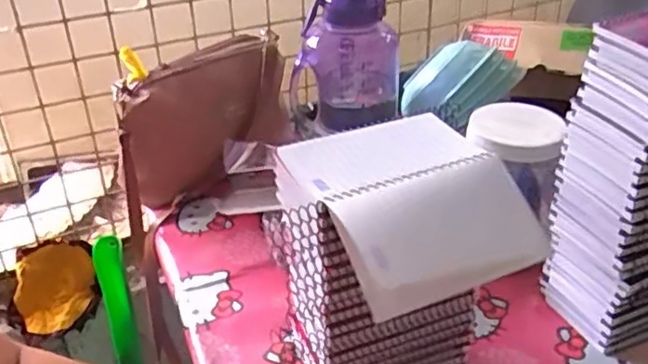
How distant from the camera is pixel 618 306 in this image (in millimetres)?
580

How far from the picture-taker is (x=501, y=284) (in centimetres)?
67.5

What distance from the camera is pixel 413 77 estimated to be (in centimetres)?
89.7

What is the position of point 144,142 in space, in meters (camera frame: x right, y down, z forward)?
(-0.221, -0.049, 0.795)

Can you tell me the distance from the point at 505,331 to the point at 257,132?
0.418 metres

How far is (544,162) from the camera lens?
2.042 feet

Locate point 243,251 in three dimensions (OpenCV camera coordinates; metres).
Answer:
(-0.093, 0.079, 0.743)

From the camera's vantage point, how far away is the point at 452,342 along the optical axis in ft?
1.805

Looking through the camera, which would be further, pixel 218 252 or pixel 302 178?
pixel 218 252

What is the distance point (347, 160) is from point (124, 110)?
1.304ft

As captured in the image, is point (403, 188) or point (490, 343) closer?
point (403, 188)

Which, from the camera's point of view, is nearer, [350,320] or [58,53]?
[350,320]

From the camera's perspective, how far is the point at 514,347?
2.019 ft

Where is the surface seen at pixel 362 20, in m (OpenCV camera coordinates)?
(0.045, -0.191, 0.769)

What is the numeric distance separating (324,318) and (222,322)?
0.197 m

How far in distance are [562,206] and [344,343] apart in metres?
0.250

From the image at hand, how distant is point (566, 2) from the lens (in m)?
1.180

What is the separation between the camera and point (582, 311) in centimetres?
61.8

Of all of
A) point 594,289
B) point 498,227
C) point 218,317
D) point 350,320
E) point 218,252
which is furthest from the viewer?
point 218,252

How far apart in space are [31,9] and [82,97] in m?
0.130

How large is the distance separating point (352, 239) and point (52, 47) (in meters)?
0.595

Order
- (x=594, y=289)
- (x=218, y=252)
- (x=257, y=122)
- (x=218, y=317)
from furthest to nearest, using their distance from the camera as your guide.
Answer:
(x=257, y=122) → (x=218, y=252) → (x=218, y=317) → (x=594, y=289)

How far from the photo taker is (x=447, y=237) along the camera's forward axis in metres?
0.401
